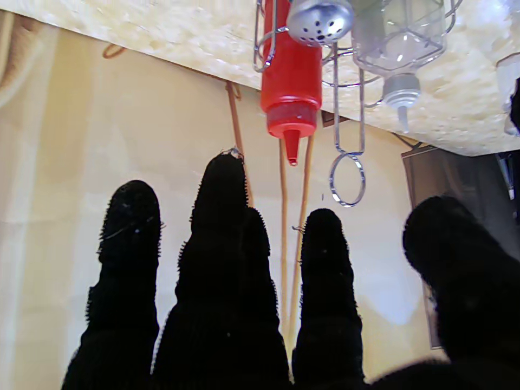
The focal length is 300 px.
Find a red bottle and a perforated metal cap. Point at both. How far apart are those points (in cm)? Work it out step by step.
Red bottle: at (291, 77), depth ~ 20.6 cm
Perforated metal cap: at (320, 18), depth ~ 16.3 cm
Gap in the image plane ~ 2.0 cm
Depth gap = 20.6 - 16.3 = 4.3 cm
Straight-line distance = sqrt(gap in the image plane**2 + depth gap**2) = sqrt(2.0**2 + 4.3**2) = 4.7 cm
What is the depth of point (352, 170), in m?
0.554
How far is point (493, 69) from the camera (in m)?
0.384
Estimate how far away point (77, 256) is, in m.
0.290
